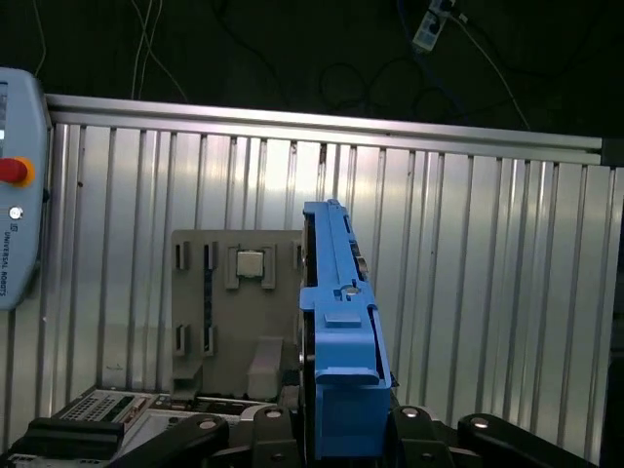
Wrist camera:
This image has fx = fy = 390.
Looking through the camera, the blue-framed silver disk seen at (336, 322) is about eleven centimetres away.
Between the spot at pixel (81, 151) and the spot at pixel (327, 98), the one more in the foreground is the spot at pixel (81, 151).
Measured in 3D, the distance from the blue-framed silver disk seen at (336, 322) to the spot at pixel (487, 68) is one hundred fifty-three centimetres.
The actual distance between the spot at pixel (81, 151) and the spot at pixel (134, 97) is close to ninety-five centimetres.
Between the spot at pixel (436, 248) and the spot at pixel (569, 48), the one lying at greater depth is the spot at pixel (569, 48).
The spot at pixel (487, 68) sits one hundred thirty-six centimetres from the camera.
